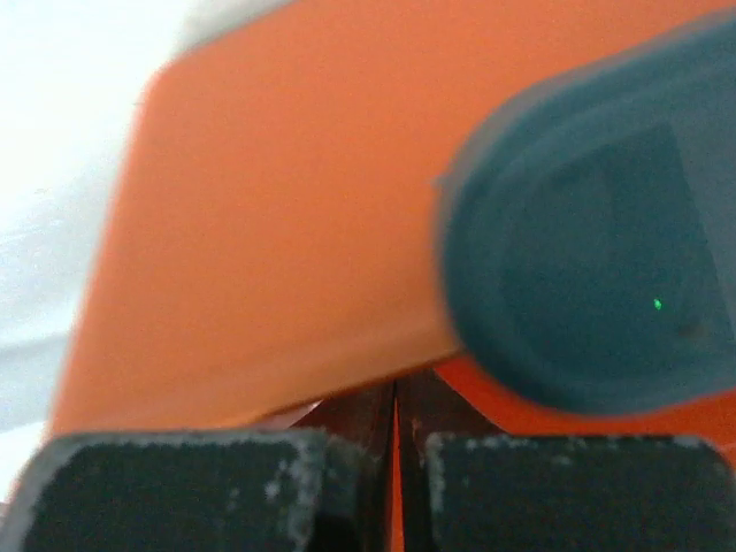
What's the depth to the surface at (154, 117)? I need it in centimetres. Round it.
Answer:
13 centimetres
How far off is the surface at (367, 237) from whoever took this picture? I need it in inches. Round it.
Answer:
3 inches
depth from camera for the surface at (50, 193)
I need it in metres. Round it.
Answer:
0.19 metres
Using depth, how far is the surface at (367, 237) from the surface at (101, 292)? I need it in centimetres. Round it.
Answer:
5 centimetres
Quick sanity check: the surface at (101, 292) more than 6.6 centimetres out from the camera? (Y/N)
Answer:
Y
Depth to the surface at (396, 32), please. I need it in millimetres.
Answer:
105 millimetres
